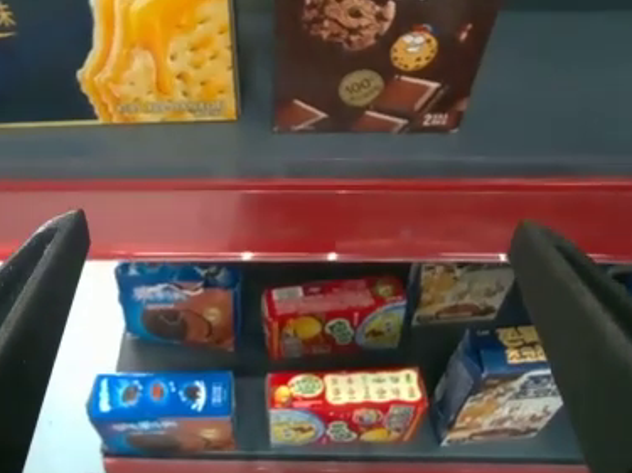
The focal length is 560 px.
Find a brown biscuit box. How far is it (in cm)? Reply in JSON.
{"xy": [380, 41], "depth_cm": 21.8}
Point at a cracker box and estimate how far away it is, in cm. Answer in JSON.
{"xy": [80, 41], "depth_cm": 23.3}
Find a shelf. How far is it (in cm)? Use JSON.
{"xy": [391, 217], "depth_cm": 24.3}
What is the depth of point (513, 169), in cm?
24.3
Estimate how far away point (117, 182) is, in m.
0.244
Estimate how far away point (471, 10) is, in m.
0.206
